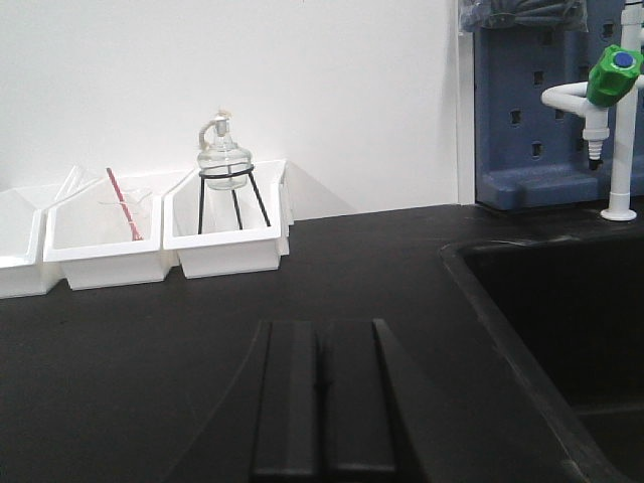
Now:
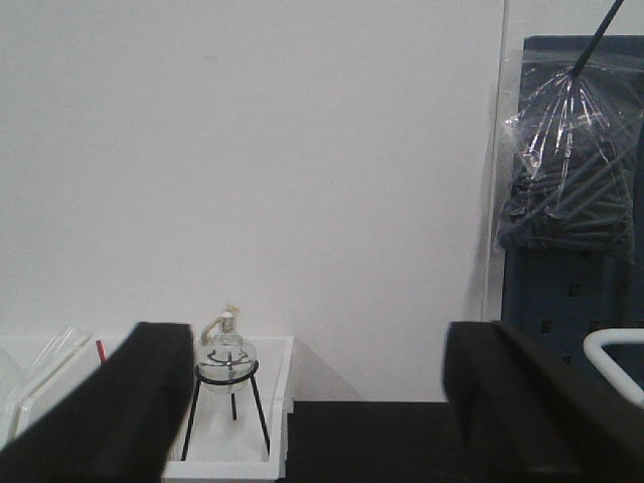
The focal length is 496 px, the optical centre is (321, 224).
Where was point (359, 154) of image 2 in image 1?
out of view
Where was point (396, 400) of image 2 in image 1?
[386, 210]
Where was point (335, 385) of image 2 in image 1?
[329, 203]
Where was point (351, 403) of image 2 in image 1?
[345, 215]
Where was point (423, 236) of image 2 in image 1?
[395, 46]
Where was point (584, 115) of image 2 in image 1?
out of view
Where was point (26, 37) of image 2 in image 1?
out of view
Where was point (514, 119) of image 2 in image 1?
out of view
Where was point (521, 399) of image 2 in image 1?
on the gripper
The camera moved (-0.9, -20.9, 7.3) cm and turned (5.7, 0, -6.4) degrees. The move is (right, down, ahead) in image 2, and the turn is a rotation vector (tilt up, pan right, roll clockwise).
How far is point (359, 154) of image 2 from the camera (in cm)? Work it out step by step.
Match in image 1: out of view, so can't triangulate
Depth by eye: about 72.1 cm
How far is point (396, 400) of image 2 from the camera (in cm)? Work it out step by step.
Match in image 1: (386, 210)
Lens distortion: small
Corrected for the turn = (386, 210) rotated by (-5.7, 0, 6.4) degrees = (385, 267)
Disparity in y = 267 - 400 = -133 px
Pixels from centre = 267 - 224 = 43 px
Depth = (focal length * move down - pixels from centre * move ahead) / disparity = (496 * (-20.9) - 43 * 7.3) / (-133) = (-10366.4 - 313.9) / (-133) = -10680.3 / (-133) = 80.3 cm
